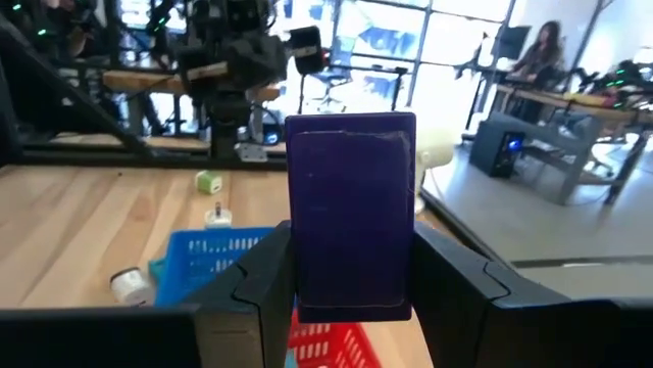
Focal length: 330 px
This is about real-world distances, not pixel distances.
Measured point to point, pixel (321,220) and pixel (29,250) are 44.8 centimetres apart.
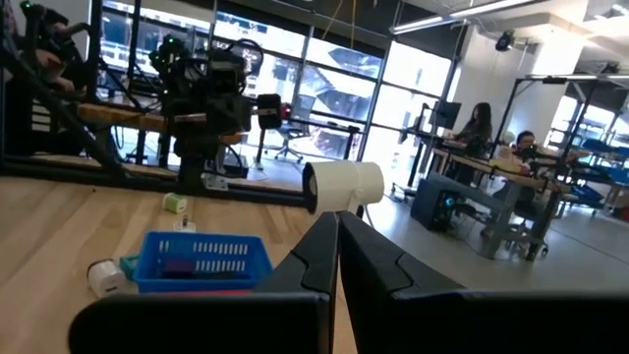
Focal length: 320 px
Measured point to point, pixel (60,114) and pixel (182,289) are 49.1 centimetres apart.
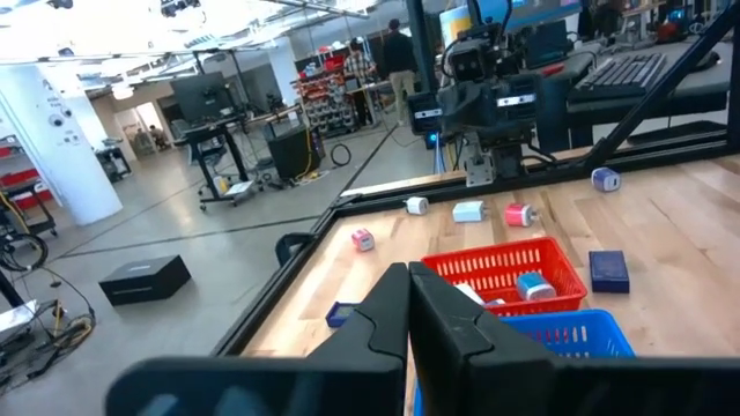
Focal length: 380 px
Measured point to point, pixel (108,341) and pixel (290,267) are 232.7 centimetres apart.
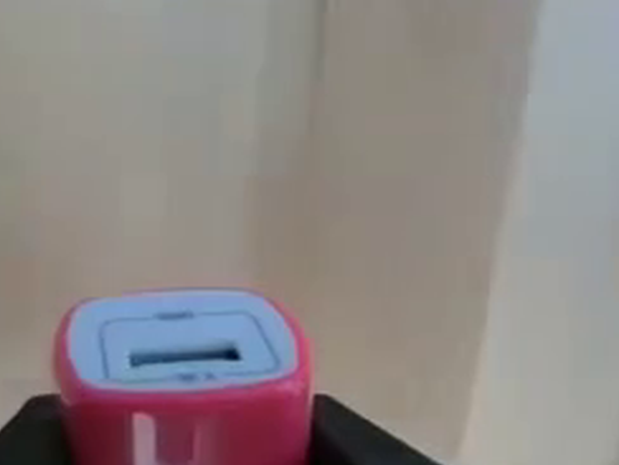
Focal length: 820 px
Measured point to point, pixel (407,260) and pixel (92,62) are 6.9 centimetres apart.
